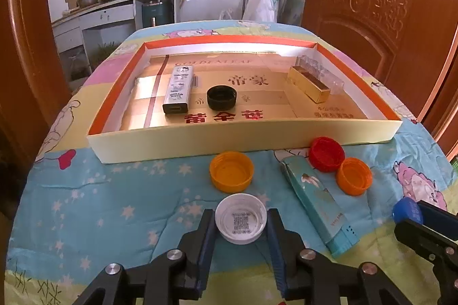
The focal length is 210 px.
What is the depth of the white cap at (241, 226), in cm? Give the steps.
Real span ≈ 3.1 cm
Edge pixels: (241, 193), (241, 245)
Span in pixels = 245 - 193 = 52 px
Distance from the camera = focal length * real span / span in pixels = 210 * 3.1 / 52 = 12.5 cm
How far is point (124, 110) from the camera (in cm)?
19.0
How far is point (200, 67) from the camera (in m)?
0.26
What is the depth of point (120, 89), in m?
0.19
